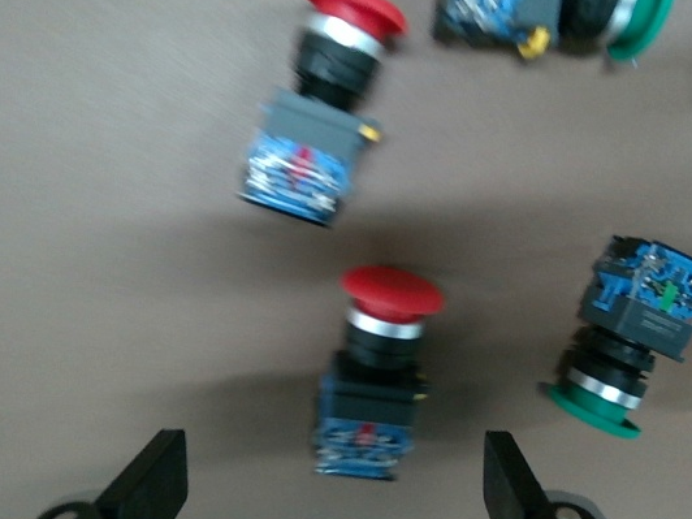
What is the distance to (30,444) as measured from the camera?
0.691 ft

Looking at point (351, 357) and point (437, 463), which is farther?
point (437, 463)

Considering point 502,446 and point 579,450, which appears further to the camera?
point 579,450

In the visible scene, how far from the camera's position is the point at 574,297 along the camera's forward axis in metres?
0.221

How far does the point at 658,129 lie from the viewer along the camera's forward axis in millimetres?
209

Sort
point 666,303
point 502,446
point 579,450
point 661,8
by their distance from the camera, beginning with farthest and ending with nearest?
point 579,450, point 666,303, point 661,8, point 502,446

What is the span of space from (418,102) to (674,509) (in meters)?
0.240

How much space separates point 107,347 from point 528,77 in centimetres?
20.2

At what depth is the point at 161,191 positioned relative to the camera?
0.196 metres

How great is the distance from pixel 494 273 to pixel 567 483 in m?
0.113

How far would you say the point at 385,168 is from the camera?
203mm

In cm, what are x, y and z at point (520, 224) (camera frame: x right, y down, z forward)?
(7.5, -1.5, 21.2)

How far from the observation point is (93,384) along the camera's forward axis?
0.683 ft

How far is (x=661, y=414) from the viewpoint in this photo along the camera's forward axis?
0.778 ft

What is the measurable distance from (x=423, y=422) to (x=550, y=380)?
2.43 inches

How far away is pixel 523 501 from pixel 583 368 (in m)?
0.113

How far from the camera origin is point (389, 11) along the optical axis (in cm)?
16.3

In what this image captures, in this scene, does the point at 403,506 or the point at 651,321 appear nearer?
the point at 651,321

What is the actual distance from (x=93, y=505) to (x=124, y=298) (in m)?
0.103

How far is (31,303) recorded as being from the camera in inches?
7.87

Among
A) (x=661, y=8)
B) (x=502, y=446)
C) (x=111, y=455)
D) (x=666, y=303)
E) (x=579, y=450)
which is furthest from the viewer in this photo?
(x=579, y=450)

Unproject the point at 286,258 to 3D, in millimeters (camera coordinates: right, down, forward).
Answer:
(-24, -1, 206)

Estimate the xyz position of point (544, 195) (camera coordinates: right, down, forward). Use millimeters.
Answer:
(85, -27, 210)
